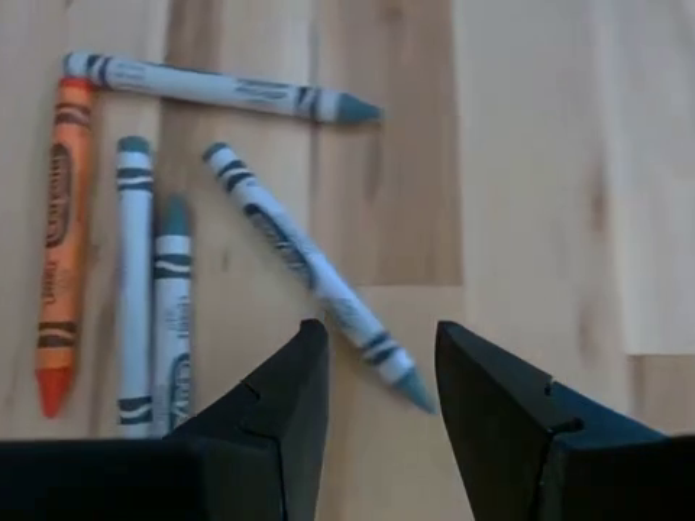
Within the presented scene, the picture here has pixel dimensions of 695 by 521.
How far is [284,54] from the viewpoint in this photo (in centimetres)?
14.1

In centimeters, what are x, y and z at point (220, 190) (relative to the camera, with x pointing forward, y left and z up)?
(13.4, 3.6, 2.0)

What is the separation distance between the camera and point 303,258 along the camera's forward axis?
130mm

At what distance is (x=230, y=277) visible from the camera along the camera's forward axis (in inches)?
5.12

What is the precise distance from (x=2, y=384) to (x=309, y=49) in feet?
0.419

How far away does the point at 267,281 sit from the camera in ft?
0.426

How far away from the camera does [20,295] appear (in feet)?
0.420

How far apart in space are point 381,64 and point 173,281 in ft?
0.288

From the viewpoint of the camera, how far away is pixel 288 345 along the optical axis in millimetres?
89

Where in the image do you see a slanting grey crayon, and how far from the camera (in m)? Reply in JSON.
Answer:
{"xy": [307, 268], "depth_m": 0.130}

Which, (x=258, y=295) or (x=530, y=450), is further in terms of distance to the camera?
(x=258, y=295)

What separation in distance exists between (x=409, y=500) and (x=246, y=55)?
134mm

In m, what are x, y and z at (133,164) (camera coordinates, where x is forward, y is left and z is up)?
(0.128, 0.059, 0.026)

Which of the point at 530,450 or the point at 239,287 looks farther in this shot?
the point at 239,287

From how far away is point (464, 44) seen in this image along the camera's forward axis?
143 mm

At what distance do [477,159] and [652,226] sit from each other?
0.054 m

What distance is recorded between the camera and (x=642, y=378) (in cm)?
12.8
